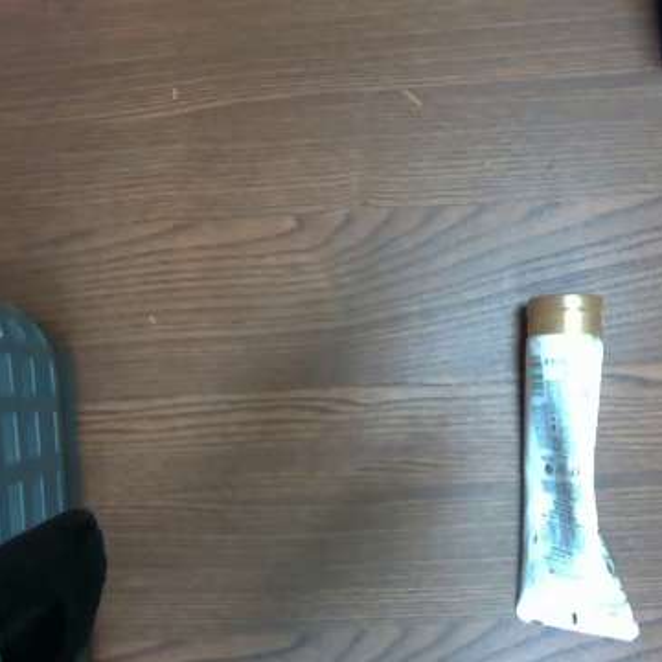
| lateral correction for the white tube at pixel <569, 585> | right 10 centimetres |
| up-down alignment to the white tube at pixel <569, 585>, tool frame | down 23 centimetres |
| forward distance from fingertips along the approach axis to the white tube at pixel <569, 585> | 19 centimetres |
